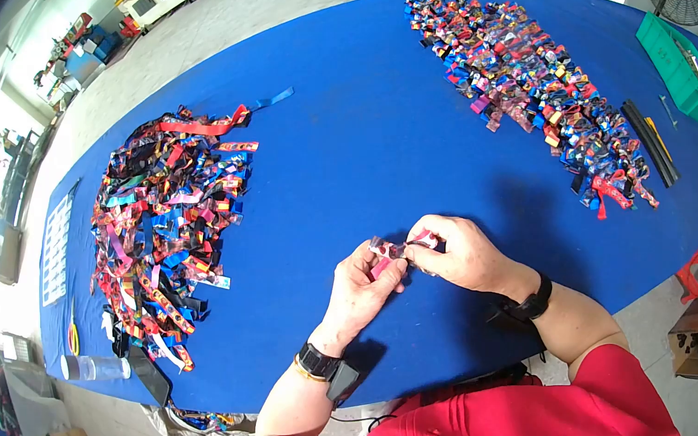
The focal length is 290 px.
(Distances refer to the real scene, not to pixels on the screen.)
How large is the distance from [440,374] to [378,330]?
0.117m

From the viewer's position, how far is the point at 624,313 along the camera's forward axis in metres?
0.766

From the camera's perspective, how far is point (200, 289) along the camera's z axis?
481 mm

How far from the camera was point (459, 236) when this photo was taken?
0.304 meters

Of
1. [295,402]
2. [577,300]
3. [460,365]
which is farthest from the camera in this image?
[460,365]

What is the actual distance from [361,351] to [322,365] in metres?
0.078

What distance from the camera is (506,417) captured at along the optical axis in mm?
200

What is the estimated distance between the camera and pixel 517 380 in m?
0.368

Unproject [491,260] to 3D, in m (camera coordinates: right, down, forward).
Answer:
(0.157, 0.046, 0.284)

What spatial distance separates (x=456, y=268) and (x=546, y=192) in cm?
25.2

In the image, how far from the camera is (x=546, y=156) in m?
0.414

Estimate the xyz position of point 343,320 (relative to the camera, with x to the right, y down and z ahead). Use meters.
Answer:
(-0.008, 0.123, 0.324)

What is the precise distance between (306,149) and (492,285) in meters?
0.404

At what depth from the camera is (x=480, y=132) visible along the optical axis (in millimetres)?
456

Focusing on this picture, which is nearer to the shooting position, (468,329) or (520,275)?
(520,275)

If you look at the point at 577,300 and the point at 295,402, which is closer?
the point at 577,300

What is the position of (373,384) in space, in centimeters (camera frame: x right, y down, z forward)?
(3.1, 24.8, 37.1)

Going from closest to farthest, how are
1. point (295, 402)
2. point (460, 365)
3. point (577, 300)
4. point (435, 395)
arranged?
point (577, 300) < point (295, 402) < point (460, 365) < point (435, 395)

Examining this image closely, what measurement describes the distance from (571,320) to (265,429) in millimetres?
448

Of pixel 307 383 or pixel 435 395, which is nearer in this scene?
pixel 307 383

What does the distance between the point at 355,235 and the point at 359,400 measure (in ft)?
0.872

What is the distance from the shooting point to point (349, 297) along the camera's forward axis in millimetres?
325

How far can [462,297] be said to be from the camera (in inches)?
14.88
